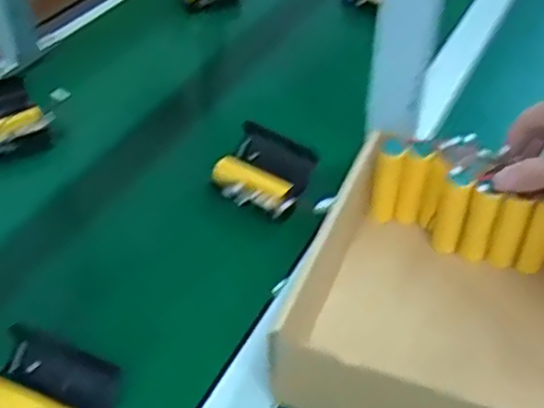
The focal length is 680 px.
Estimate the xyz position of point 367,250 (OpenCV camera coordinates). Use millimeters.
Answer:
(74, 36, 526)

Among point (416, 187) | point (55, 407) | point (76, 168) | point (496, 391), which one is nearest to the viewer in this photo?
point (55, 407)

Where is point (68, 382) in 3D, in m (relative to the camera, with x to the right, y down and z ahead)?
(-0.128, 0.112, 0.423)

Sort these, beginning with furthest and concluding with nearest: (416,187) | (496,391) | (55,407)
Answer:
1. (416,187)
2. (496,391)
3. (55,407)

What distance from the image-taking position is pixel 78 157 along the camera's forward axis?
840mm

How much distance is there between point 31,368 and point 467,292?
0.31 meters

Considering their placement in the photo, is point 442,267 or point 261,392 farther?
point 442,267

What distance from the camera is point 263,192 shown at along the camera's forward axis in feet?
1.86

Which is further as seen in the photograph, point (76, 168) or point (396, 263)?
point (76, 168)

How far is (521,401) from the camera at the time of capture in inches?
18.98

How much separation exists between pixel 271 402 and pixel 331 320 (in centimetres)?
11.0

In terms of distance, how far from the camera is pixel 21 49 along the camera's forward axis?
0.76 m

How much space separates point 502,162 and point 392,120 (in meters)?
0.11

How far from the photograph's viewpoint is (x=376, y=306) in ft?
1.72

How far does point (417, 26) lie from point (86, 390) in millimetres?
357

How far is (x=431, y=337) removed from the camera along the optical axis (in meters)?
0.51

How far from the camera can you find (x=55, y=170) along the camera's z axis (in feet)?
2.69

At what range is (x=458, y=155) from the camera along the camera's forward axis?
520 millimetres

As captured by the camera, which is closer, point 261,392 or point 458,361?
point 261,392

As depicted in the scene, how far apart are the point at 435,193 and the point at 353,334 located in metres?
0.14

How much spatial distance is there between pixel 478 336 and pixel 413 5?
0.830ft

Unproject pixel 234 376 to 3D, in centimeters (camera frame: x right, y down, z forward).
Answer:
(-2.5, 11.5, 44.9)

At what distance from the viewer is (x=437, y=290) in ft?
1.67
